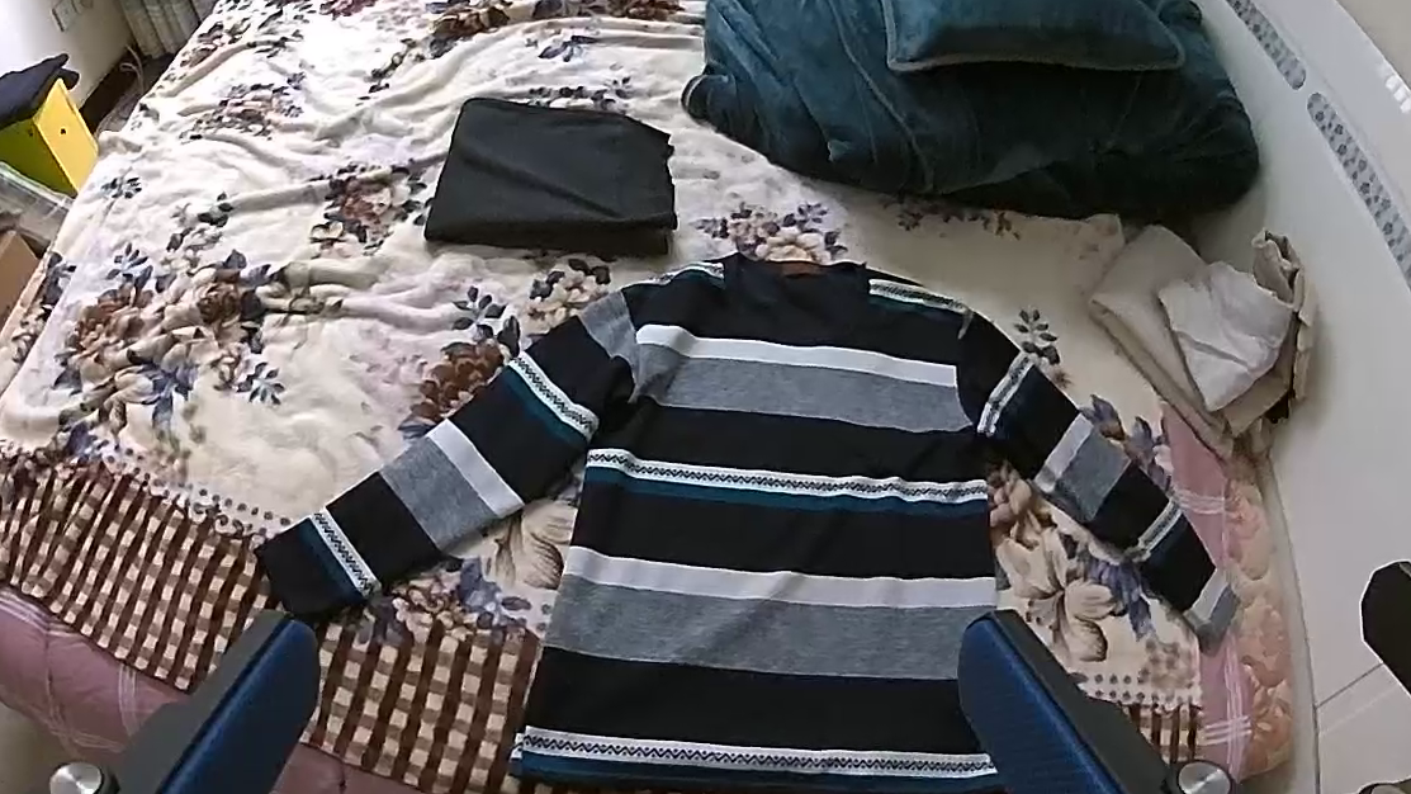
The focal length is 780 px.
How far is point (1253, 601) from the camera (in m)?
0.72
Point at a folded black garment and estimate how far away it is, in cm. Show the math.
Pixel: (553, 182)
Endpoints: (442, 169), (673, 185)
Apparent size = √((673 − 442)² + (185 − 169)²) = 232 px
Physical size ≈ 31.5 cm
Distance from the camera = focal length × physical size ÷ apparent size = 780 × 31.5 ÷ 232 = 105.9 cm
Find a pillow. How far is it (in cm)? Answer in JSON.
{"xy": [971, 33], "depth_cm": 85.9}
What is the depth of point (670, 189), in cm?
101.9
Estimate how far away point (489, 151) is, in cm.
102.5
